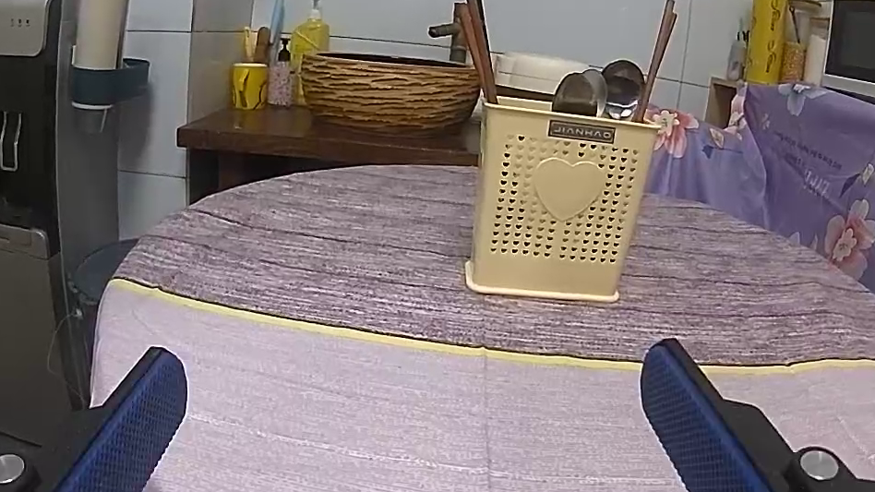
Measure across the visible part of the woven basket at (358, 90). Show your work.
Physical span ≈ 13.2 cm
Edge pixels: (386, 127), (391, 57)
Span in pixels = √((391 - 386)² + (127 - 57)²) = 70 px
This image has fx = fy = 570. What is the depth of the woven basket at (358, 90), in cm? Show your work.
Depth = focal length × physical span / span in pixels = 570 × 13.2 / 70 = 107.5 cm
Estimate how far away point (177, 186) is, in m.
1.110
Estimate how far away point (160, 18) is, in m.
1.023
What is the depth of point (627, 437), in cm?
28.6
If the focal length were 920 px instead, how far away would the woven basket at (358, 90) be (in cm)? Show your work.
Depth = focal length × physical span / span in pixels = 920 × 13.2 / 70 = 173.5 cm
